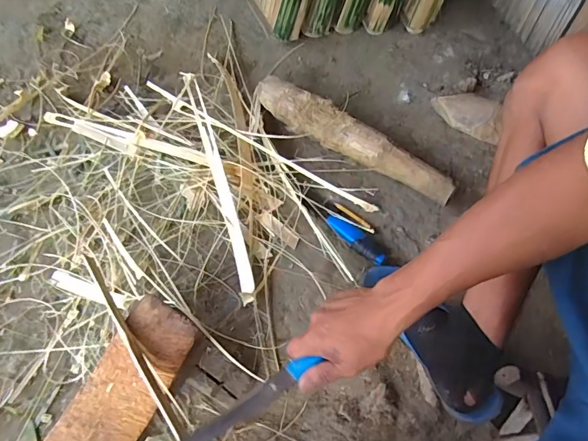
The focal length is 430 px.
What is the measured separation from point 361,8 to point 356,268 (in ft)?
2.39

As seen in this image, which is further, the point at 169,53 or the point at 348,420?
the point at 169,53

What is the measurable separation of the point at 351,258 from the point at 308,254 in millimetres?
75

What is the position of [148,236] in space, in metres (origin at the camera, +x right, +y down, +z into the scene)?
(-0.251, 0.028, 0.752)

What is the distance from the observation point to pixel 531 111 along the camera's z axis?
0.49m

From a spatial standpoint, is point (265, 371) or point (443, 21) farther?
point (443, 21)

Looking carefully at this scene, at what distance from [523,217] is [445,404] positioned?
0.34 metres

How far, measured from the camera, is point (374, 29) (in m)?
1.15

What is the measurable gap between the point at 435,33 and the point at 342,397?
3.197 feet

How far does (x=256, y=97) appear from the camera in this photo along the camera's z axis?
0.96 meters

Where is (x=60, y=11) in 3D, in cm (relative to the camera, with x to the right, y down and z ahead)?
(-65.4, -58.5, 121.4)

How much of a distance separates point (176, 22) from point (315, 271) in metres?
0.87

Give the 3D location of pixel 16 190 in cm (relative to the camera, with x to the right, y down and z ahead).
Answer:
(-55.2, -5.9, 86.4)

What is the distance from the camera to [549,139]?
1.596 ft

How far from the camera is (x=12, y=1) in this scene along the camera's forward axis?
1261mm

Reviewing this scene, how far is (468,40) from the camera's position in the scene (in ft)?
3.77

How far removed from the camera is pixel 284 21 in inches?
42.37

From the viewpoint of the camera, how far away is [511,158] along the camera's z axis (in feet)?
1.67

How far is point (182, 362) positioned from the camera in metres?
0.55

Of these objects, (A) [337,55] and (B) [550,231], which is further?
(A) [337,55]

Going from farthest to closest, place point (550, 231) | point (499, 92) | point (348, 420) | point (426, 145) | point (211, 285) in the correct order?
point (499, 92) → point (426, 145) → point (211, 285) → point (348, 420) → point (550, 231)

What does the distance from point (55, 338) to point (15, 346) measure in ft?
0.22

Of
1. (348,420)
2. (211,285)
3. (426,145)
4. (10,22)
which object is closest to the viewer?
(348,420)
